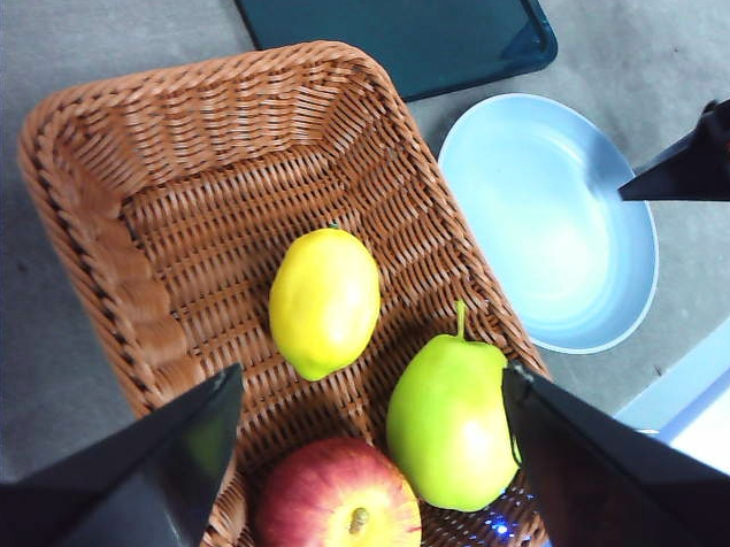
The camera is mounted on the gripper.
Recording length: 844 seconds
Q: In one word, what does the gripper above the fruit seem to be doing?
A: Picking
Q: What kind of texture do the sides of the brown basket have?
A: They have a woven wicker texture.
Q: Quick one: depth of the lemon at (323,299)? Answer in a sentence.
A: The image puts the lemon at (323,299) at a depth of 25.3cm.
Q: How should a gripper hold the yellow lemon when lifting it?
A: Gently, around its middle
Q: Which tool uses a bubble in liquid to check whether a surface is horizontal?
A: A spirit level
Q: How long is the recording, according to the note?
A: 844 seconds
